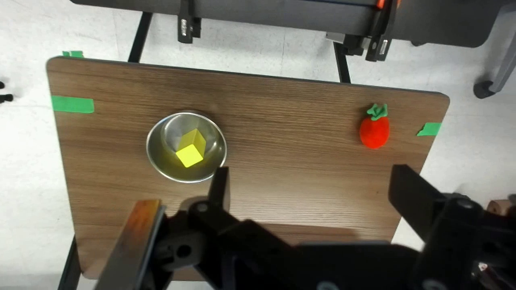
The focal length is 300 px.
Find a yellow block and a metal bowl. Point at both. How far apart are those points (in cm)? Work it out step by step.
Yellow block: at (191, 148), depth ~ 44.9 cm
Metal bowl: at (186, 177), depth ~ 50.2 cm
Difference in the image plane ~ 5.5 cm
Depth difference = 50.2 - 44.9 = 5.3 cm
Total distance = sqrt(difference in the image plane**2 + depth difference**2) = sqrt(5.5**2 + 5.3**2) = 7.6 cm
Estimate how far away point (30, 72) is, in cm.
113.7
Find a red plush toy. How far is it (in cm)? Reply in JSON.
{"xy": [374, 132], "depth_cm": 49.5}
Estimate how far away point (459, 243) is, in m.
0.089
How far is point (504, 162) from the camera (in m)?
1.459
